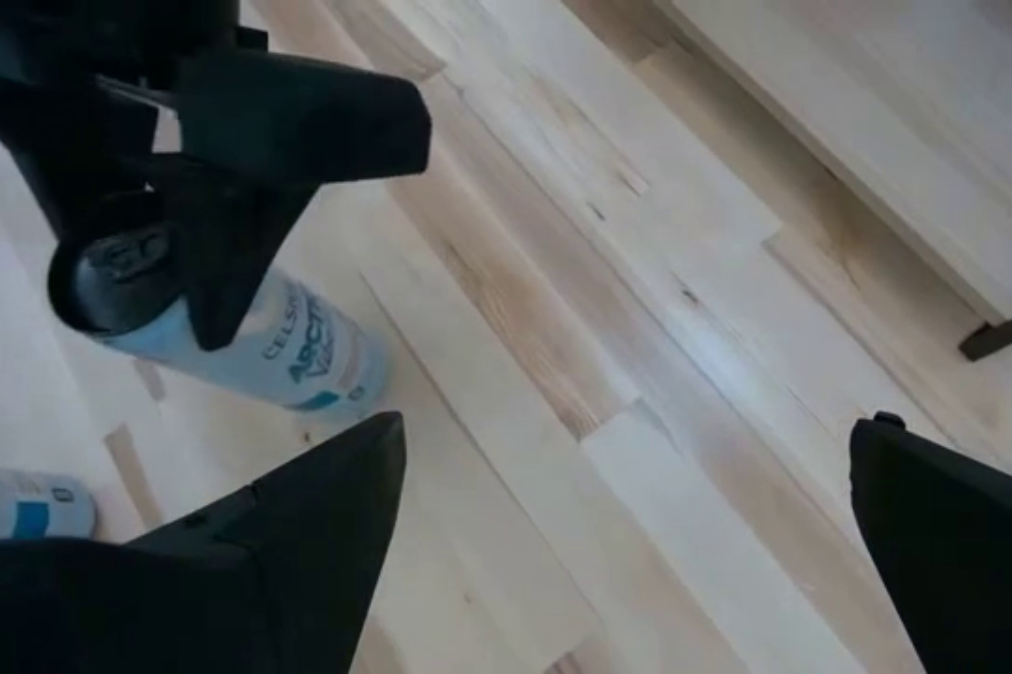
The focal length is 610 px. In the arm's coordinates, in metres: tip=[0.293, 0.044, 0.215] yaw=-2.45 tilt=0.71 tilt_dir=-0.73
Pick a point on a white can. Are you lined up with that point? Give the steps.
White can: at (29, 506)
Spot straight below the gripper: (653, 518)
Offset right in the image ≈ -0.314 m
Offset up in the image ≈ 0.004 m
Image right, in the arm's axes = (cos(yaw), sin(yaw)) = (cos(-2.45), sin(-2.45)) = (-0.770, -0.638)
Image up, in the arm's axes = (-sin(yaw), cos(yaw)) = (0.638, -0.770)
Move = offset right × image right + offset up × image up = -0.314 × (-0.770, -0.638) + 0.004 × (0.638, -0.770) = (0.244, 0.197) m
Goal = tip + move = (0.293, 0.044) + (0.244, 0.197) = (0.537, 0.241) m
Distance to move = √(0.244² + 0.197²) = 0.314 m
Lined up (within 0.02 m)? 0.314 ≥ 0.02, so no
